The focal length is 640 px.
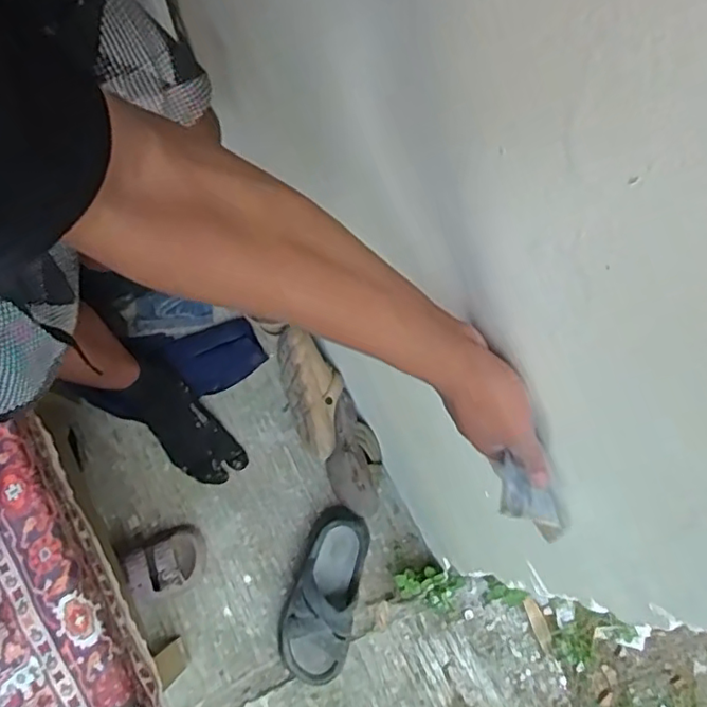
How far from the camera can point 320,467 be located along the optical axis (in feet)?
3.60

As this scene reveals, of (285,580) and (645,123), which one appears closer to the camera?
(645,123)

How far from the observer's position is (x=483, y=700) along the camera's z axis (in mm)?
1048

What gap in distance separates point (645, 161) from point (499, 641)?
1.00 meters

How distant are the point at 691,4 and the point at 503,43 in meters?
0.10

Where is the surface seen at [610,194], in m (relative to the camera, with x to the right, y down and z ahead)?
(0.103, -0.064, 0.258)

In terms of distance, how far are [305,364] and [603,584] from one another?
64.2cm

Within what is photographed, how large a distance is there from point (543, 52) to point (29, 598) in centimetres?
64.4

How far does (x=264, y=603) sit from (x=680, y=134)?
3.233 feet

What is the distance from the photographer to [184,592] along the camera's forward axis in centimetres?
102.7

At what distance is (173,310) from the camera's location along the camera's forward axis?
3.728 feet

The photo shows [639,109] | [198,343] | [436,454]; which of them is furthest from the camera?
[198,343]

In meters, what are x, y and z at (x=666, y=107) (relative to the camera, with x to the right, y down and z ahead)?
(0.104, -0.082, 0.214)

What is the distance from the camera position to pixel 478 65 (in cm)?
30.0

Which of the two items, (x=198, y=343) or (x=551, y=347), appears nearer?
(x=551, y=347)

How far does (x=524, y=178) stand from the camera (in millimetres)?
308

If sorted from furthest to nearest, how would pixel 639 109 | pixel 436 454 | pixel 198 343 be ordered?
pixel 198 343
pixel 436 454
pixel 639 109

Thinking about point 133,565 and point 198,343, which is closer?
point 133,565

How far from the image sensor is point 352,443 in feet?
3.41

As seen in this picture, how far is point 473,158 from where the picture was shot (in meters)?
0.34

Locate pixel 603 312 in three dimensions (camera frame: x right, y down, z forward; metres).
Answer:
(0.117, -0.019, 0.301)

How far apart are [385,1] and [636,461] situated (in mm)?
283

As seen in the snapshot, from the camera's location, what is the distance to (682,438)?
0.945 feet
